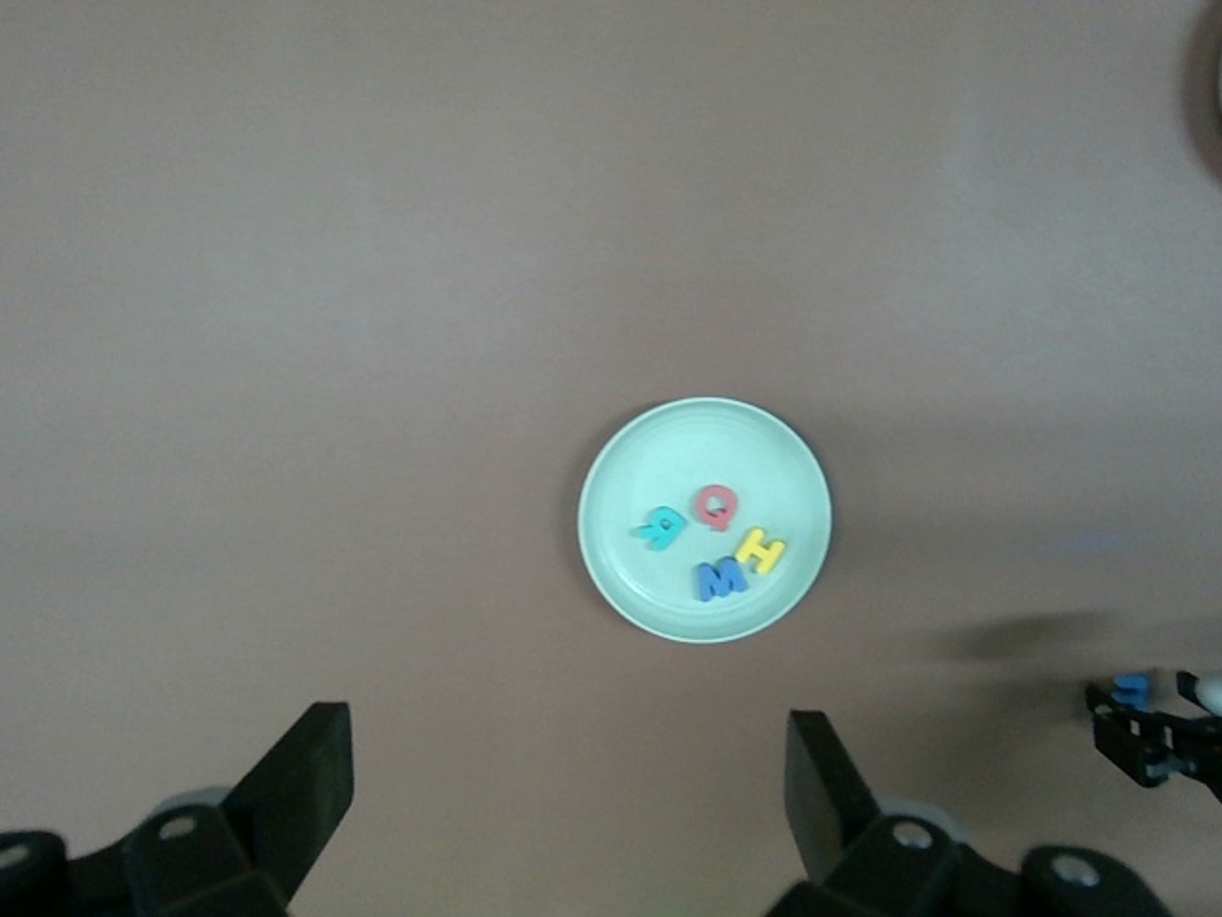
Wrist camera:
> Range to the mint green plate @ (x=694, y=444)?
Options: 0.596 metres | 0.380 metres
0.596 metres
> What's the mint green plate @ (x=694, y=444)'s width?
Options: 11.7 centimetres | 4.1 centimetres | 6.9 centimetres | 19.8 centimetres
19.8 centimetres
